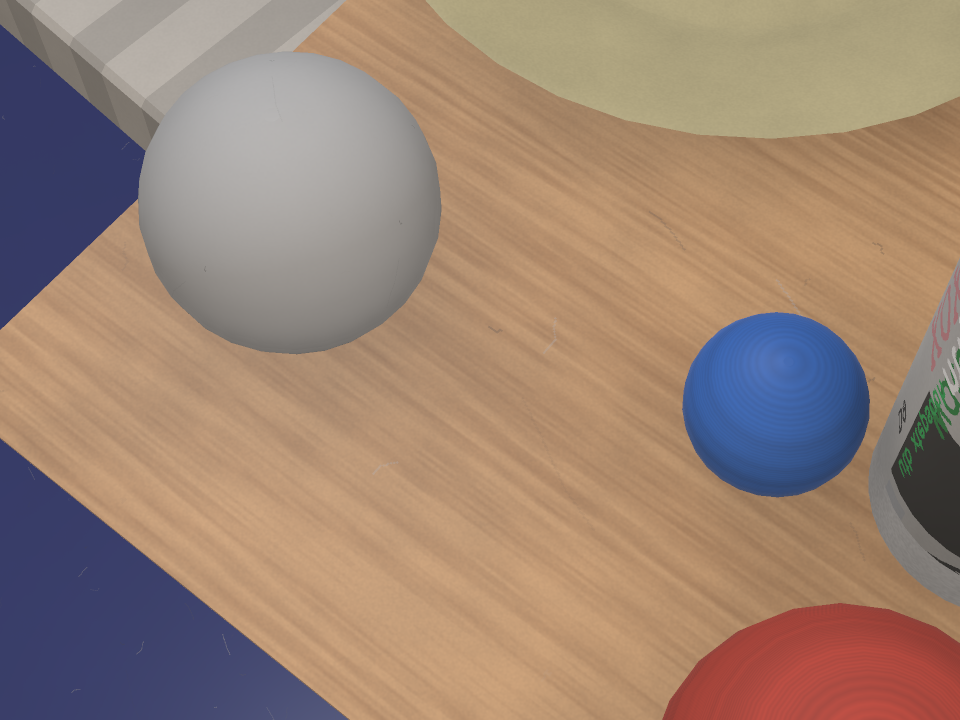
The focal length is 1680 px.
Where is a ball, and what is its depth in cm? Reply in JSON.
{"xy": [289, 202], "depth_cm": 34.0}
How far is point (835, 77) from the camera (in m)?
0.411
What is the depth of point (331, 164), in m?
0.342
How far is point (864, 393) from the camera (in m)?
0.352
